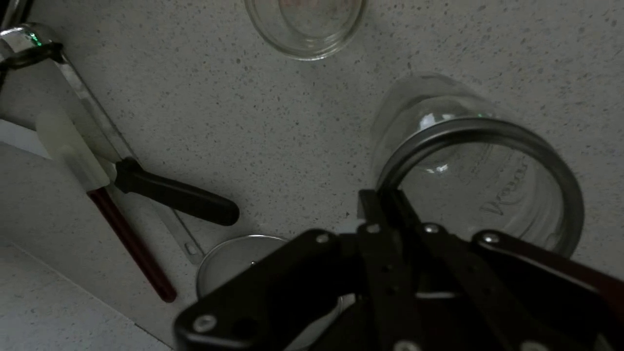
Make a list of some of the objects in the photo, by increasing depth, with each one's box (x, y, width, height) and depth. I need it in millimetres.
1. metal ladle: [0, 23, 204, 242], 289 mm
2. clear glass bowl: [245, 0, 122, 60], 300 mm
3. red handled spatula: [36, 114, 140, 188], 353 mm

